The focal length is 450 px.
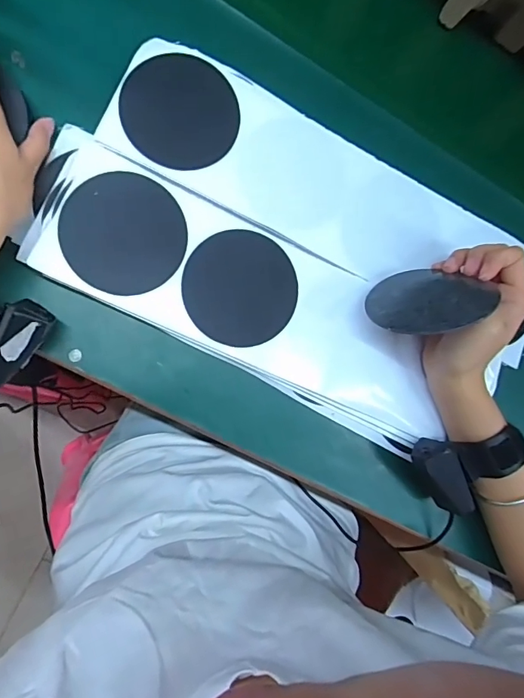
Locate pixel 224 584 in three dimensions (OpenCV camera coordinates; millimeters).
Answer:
(-27, 166, 320)

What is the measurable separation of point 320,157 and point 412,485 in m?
0.304

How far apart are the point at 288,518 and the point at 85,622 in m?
0.236

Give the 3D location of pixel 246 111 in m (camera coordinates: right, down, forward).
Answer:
(-0.013, -0.199, 0.380)

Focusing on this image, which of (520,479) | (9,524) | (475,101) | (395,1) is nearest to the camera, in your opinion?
(520,479)

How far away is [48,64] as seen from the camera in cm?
37.4

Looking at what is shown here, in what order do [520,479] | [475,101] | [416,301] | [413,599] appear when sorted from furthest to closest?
[413,599]
[475,101]
[520,479]
[416,301]

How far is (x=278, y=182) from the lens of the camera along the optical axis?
0.381m

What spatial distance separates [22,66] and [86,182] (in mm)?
118

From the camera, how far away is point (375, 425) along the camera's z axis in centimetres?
40.2

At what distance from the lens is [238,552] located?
15.66 inches

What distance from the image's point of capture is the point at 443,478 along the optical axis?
373mm

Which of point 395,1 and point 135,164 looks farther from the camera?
point 395,1

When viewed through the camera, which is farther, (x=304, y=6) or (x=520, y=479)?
(x=304, y=6)

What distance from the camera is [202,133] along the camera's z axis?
1.227 feet

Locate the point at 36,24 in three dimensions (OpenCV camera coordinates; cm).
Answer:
(-18.6, -26.7, 37.3)

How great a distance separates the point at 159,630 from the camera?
0.264 meters

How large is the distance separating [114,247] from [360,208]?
0.693 feet

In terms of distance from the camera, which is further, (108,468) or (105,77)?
(108,468)

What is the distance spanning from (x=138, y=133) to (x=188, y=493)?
32.7 cm

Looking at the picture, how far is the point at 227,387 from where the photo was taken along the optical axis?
0.389m

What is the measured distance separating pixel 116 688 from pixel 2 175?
1.033 ft

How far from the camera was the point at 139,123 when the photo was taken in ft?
1.191
